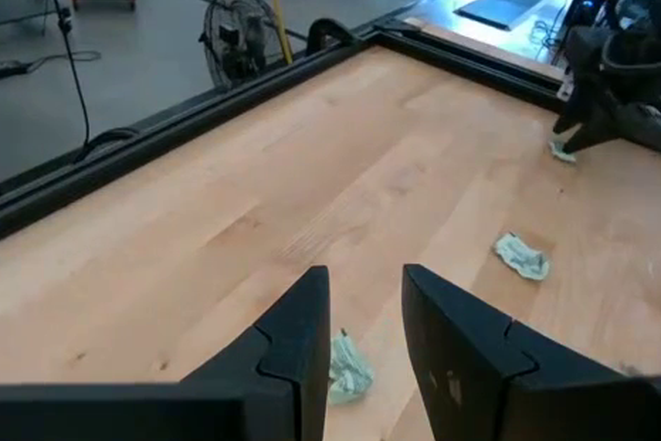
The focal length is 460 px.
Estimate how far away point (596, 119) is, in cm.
51.9
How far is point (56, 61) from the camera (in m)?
2.365
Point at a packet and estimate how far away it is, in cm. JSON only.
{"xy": [351, 363], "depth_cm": 29.6}
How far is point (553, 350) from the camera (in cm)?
6.5
